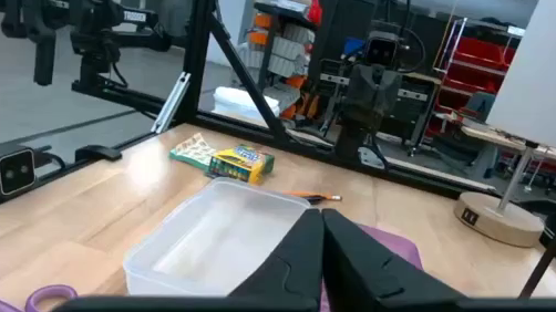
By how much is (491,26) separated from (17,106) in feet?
13.876

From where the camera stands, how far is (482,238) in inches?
22.56

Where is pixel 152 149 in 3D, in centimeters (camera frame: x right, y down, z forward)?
(-21.1, -1.0, 60.8)

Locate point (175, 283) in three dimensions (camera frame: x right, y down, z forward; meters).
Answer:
(-0.082, 0.103, 0.287)

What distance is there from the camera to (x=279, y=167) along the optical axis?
2.182 feet

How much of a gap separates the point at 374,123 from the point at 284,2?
2021mm

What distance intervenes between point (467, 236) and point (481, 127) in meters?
2.023

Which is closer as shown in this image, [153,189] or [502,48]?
[153,189]

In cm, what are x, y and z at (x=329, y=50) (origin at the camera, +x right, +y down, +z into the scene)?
(53.9, -110.5, 376.3)

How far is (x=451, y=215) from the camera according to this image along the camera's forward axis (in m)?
0.636

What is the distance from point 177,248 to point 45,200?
0.166m

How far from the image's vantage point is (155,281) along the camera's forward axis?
28.2cm

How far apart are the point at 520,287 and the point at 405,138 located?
12.705 feet

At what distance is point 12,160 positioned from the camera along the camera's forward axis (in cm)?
38.3

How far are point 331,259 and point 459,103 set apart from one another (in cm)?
412.6

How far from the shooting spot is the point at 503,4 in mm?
3787

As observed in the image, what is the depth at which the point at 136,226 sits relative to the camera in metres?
0.400

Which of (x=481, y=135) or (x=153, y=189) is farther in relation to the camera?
(x=481, y=135)

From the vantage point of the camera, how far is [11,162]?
15.02 inches

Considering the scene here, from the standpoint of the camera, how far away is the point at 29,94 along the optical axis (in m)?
3.144

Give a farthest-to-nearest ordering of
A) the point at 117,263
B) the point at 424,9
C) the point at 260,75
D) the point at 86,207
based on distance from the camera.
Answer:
1. the point at 424,9
2. the point at 260,75
3. the point at 86,207
4. the point at 117,263

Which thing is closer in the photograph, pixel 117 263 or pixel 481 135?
pixel 117 263

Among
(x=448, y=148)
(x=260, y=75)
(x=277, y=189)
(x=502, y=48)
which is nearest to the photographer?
(x=277, y=189)
